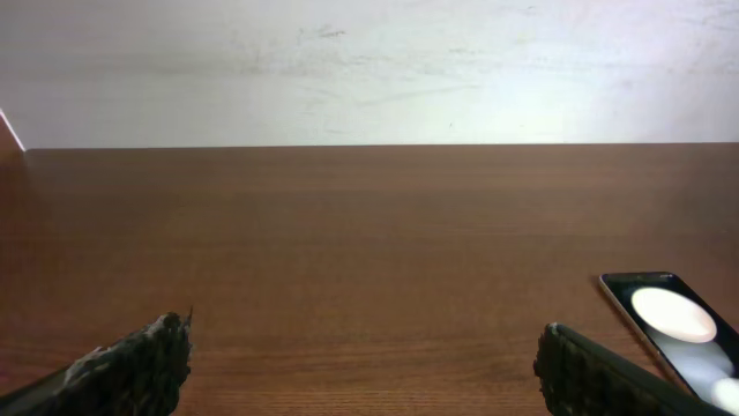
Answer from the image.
How big is the sideways gap from the hand to the phone, and which way? Estimate: 24.7cm to the right.
What is the depth value of the phone? It's 29.1cm away.
